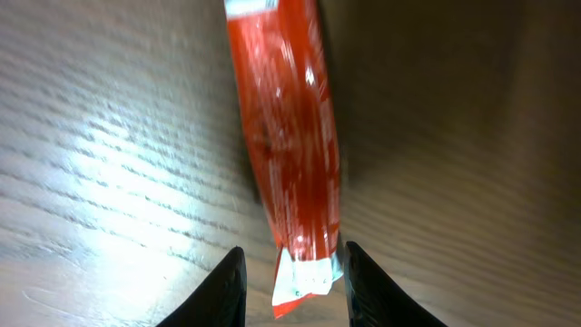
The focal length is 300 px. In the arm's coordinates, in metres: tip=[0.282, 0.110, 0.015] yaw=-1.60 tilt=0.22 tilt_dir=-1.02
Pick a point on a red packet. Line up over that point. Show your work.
Red packet: pixel (273, 25)
Where the gripper would land: (283, 255)
Error right in the picture ~ -0.002 m
Error up in the picture ~ 0.074 m
Picture right, in the arm's axes = (cos(yaw), sin(yaw)) = (cos(-1.60), sin(-1.60)) = (-0.029, -1.000)
Picture up, in the arm's axes = (-sin(yaw), cos(yaw)) = (1.000, -0.029)
Move = error right * picture right + error up * picture up = -0.002 * (-0.029, -1.000) + 0.074 * (1.000, -0.029) = (0.074, 0.000) m
Target = tip + move = (0.282, 0.110) + (0.074, 0.000) = (0.356, 0.110) m
Length of the move = sqrt(0.074**2 + 0.000**2) = 0.074 m
Already lined up (within 0.02 m)? 0.074 >= 0.02, so no
